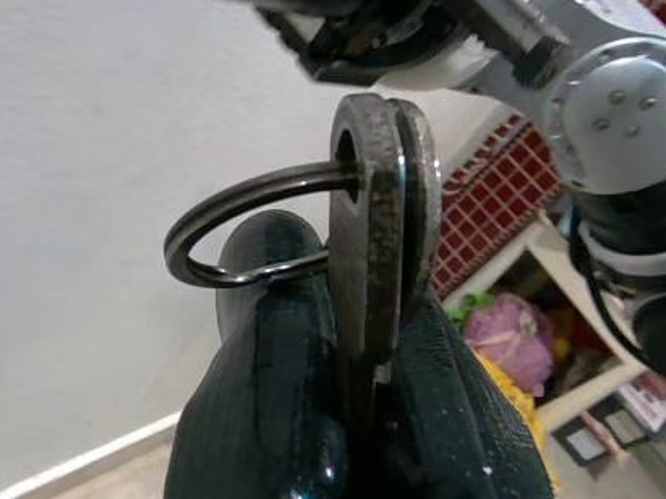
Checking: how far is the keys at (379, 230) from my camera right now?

0.063 metres.

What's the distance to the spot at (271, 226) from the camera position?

0.094 metres.

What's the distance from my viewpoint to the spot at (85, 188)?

0.425 metres.

